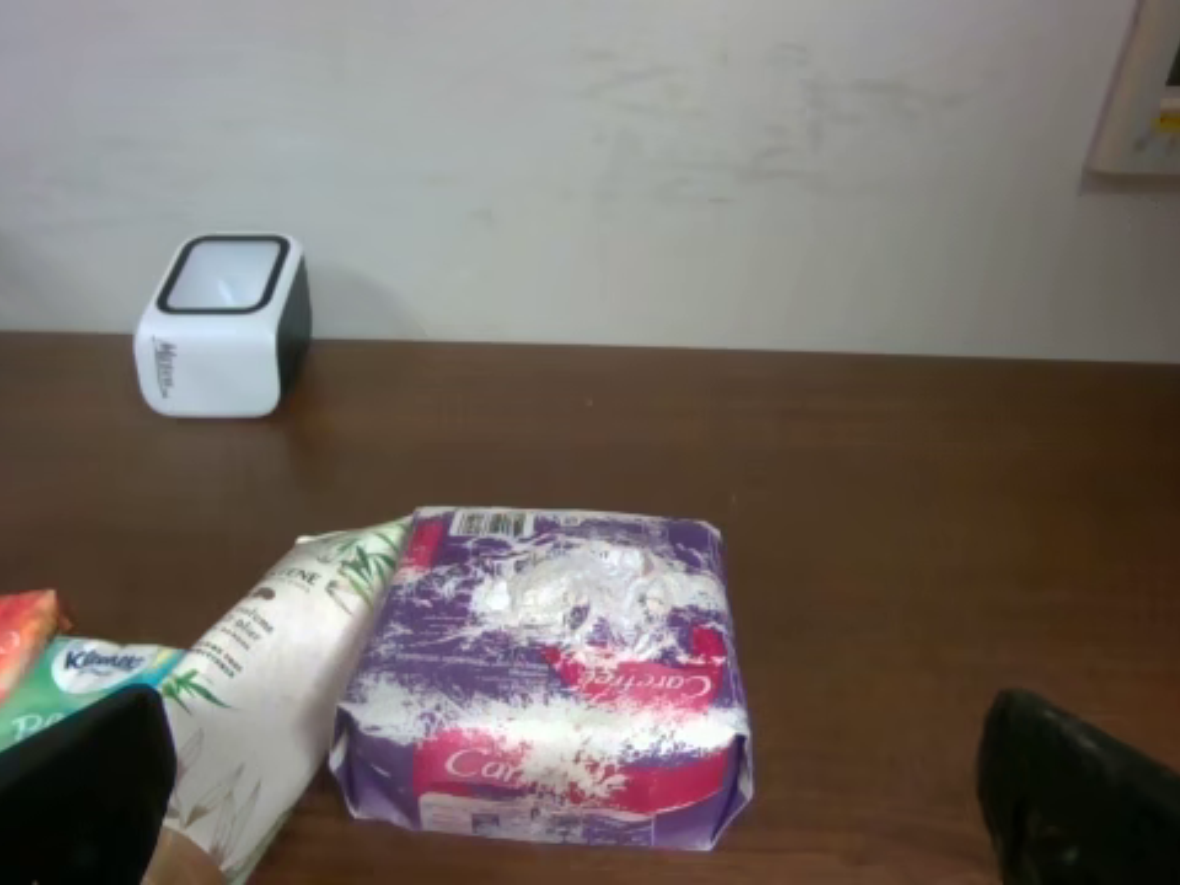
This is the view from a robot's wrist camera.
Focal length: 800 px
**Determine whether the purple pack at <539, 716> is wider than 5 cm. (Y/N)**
Y.

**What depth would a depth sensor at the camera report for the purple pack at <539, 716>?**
24.1 cm.

